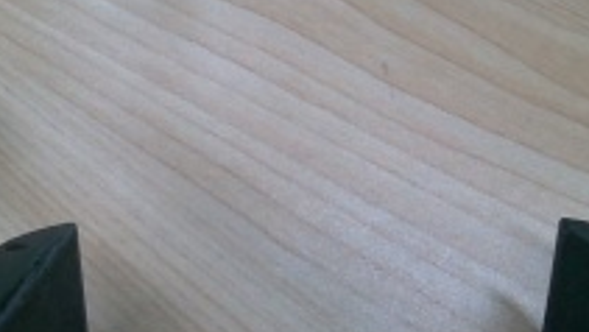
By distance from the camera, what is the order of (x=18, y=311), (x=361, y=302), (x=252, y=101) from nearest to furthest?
(x=18, y=311) < (x=361, y=302) < (x=252, y=101)

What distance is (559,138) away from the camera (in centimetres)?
12.8

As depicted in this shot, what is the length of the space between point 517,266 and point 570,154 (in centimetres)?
2.9

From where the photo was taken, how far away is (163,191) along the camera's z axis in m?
0.12

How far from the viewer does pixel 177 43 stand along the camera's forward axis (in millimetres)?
139

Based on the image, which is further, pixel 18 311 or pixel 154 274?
pixel 154 274

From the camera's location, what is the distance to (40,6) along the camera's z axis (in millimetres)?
144

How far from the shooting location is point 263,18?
14.4 centimetres

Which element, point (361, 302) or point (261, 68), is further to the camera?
point (261, 68)

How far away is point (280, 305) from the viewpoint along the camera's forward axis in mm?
105

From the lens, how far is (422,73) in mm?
136

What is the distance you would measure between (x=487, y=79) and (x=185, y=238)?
0.243 ft

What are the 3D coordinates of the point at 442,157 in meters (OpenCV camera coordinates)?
(0.030, -0.001, 0.124)

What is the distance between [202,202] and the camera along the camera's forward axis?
0.12 m

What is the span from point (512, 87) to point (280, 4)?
0.06 m

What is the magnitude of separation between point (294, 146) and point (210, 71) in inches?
1.07

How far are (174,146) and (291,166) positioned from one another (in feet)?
0.08

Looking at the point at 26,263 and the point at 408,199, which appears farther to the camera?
the point at 408,199

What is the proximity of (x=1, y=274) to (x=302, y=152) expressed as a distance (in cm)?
6.6

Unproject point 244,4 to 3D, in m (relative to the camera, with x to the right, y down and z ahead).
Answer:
(-0.012, -0.038, 0.146)

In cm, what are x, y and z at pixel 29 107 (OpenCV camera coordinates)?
(-5.6, -1.2, 12.7)

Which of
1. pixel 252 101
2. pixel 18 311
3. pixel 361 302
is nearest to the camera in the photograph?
pixel 18 311

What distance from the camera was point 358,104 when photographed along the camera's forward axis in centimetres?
13.1
